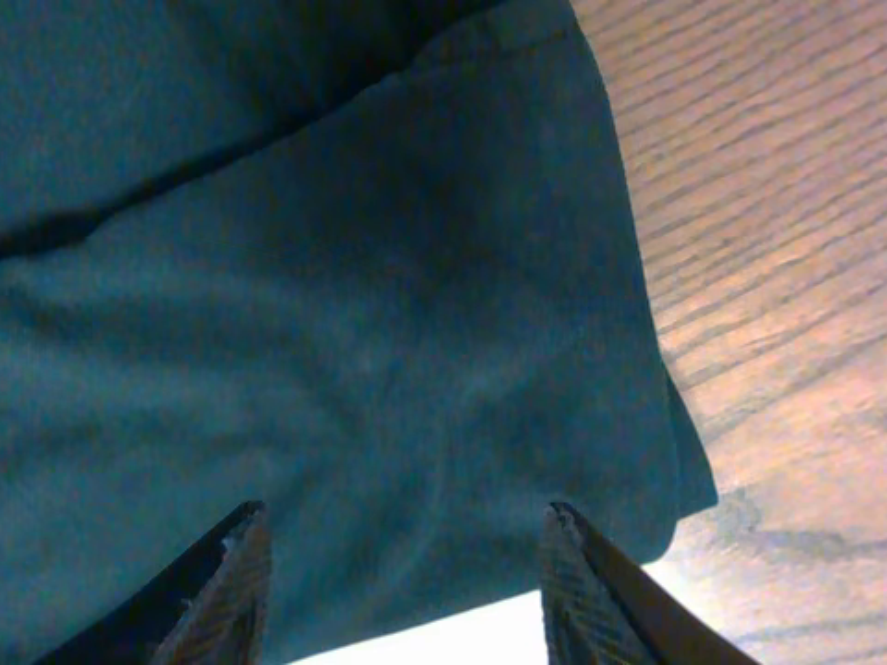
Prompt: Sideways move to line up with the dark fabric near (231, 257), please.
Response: Probably 44 mm left.

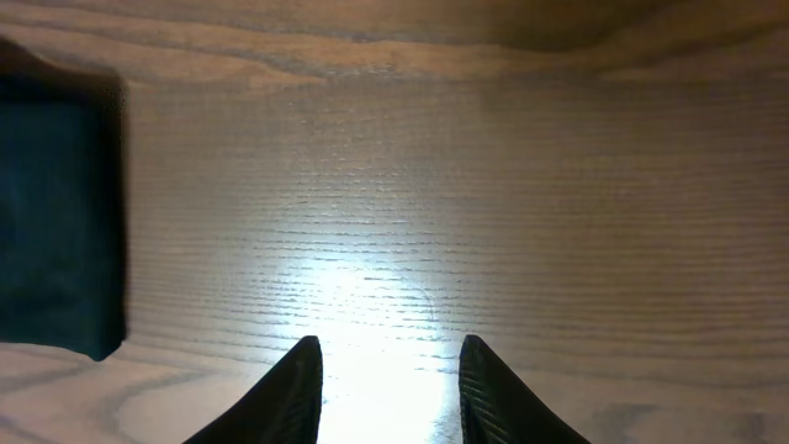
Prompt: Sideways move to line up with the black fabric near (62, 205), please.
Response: Probably 195 mm left.

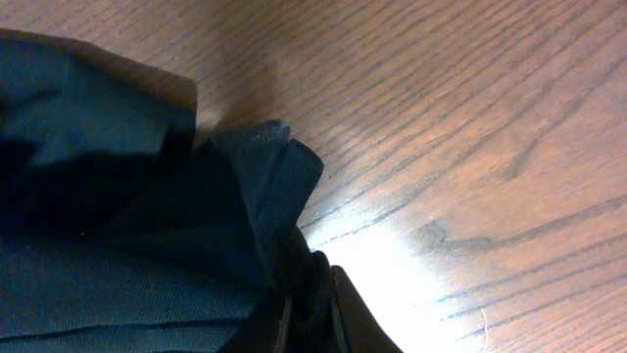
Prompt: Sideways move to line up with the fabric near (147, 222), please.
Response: Probably 77 mm left.

